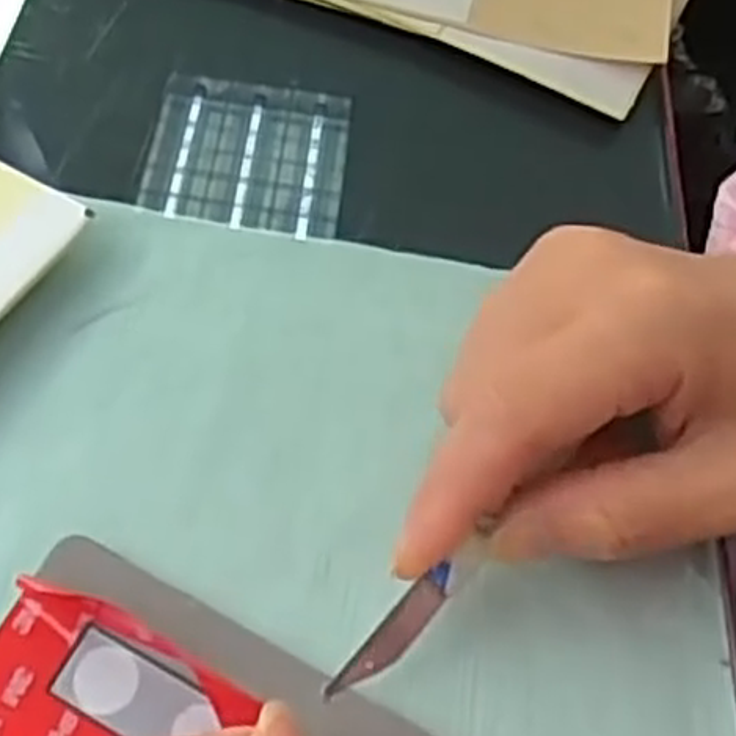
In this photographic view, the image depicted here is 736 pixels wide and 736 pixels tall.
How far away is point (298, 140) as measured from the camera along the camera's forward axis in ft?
1.284

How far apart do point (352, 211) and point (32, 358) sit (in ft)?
0.508

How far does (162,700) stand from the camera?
0.805ft

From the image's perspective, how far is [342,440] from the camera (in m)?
0.291

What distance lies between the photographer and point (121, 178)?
32.8 centimetres

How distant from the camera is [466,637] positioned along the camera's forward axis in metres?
0.270

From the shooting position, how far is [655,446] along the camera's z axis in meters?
0.262

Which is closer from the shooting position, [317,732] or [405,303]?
[317,732]

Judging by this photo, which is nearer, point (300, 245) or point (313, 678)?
point (313, 678)

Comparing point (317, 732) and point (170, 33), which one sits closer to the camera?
point (317, 732)

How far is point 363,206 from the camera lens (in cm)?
40.3

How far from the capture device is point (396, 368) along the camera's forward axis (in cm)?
30.3

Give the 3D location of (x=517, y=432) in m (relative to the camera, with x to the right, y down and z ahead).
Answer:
(0.031, 0.013, 0.243)

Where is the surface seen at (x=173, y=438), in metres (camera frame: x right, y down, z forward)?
(-0.051, 0.018, 0.283)

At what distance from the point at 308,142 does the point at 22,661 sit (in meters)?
0.214

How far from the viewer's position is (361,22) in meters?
0.368

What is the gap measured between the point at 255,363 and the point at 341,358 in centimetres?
2.4

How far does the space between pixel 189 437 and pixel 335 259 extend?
7.2cm

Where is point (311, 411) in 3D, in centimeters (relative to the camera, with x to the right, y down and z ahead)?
(-1.6, 1.1, 29.4)

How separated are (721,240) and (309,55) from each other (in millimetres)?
148

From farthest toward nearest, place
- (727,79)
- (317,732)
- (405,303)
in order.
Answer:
(727,79), (405,303), (317,732)

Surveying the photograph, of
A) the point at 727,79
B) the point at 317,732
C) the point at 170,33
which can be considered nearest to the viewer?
the point at 317,732

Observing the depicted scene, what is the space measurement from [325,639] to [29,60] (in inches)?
7.96
